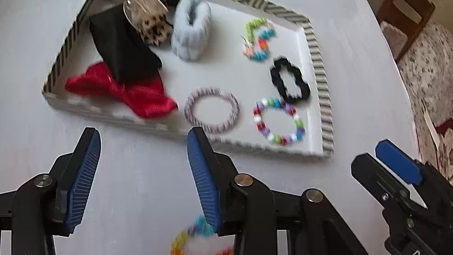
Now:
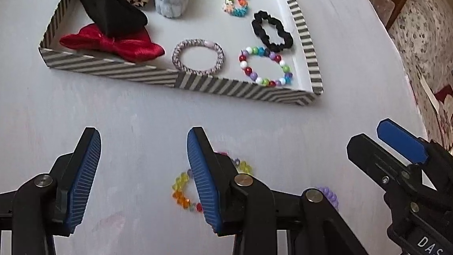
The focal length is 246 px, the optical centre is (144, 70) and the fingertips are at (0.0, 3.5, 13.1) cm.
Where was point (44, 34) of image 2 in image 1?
[49, 75]
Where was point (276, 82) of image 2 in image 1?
[287, 139]
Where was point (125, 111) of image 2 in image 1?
[130, 164]
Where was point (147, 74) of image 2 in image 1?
[157, 130]
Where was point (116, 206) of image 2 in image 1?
out of view
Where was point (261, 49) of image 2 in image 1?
[276, 101]
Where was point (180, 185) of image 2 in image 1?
[179, 244]
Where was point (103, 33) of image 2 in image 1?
[113, 76]
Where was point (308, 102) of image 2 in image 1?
[316, 160]
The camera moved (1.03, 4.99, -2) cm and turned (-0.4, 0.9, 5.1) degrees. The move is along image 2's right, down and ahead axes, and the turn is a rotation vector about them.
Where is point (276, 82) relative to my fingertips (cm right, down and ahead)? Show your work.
In image 1: (287, 139)
Lens distortion: too large to triangulate
Depth by eye ≈ 27.1 cm
Right of the camera ≈ 16.2 cm
Down from the camera ≈ 1.4 cm
Offset = (right, down, depth) - fingertips = (16.2, 1.4, 27.1) - (0.0, 3.5, 13.1) = (16.2, -2.1, 14.0) cm
Would the fingertips close on that exact spot? no
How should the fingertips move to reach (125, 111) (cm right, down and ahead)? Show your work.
In image 1: (130, 164)
Lens distortion: too large to triangulate
Depth by eye ≈ 24.8 cm
Right of the camera = (x - centre x) * depth / focal length = (125 - 144) * 24.8 / 246 = -1.9 cm
Down from the camera = (y - centre y) * depth / focal length = (111 - 70) * 24.8 / 246 = 4.1 cm
Offset = (right, down, depth) - fingertips = (-1.9, 4.1, 24.8) - (0.0, 3.5, 13.1) = (-1.9, 0.6, 11.7) cm
Would the fingertips close on that exact spot? no
